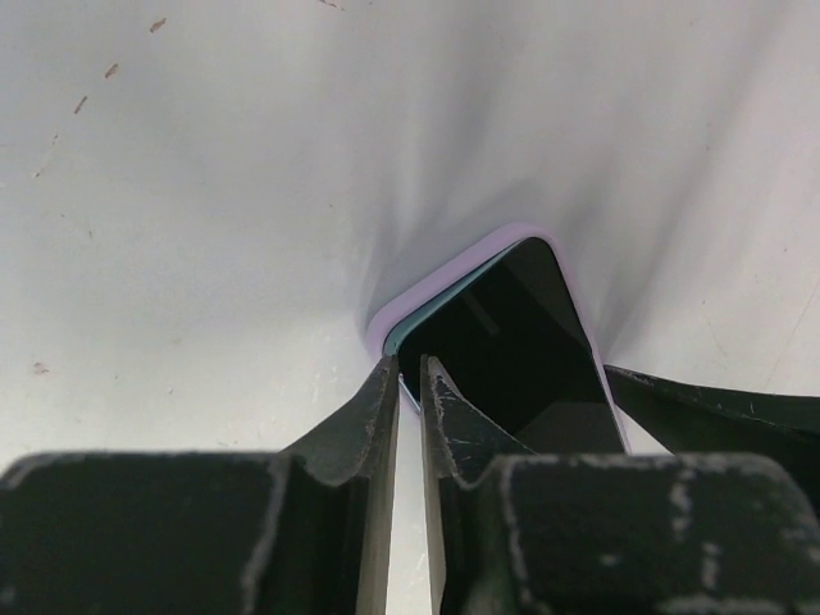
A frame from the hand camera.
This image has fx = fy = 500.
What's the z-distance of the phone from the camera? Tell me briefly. Its depth is about 17.7 cm.
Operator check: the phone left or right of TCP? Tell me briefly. right
